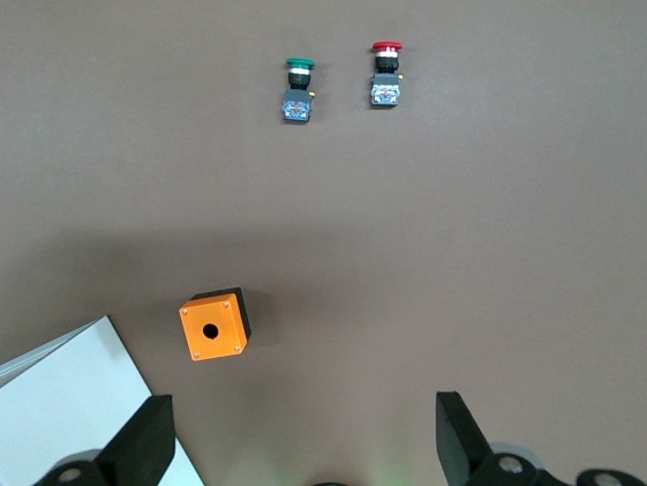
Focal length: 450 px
further back: pixel (64, 384) or pixel (498, 356): pixel (498, 356)
direct distance pixel (264, 390)–pixel (118, 384) (inches): 8.2
dist pixel (64, 384) to pixel (265, 322) (inches): 10.4
pixel (265, 322) observed depth (inches): 26.3
lens-to-pixel (565, 333) distance (inches): 25.3
pixel (264, 390) depth (inches): 27.2
depth of pixel (118, 384) (inches): 24.9
d(pixel (498, 356), pixel (213, 353)) (inches): 16.3
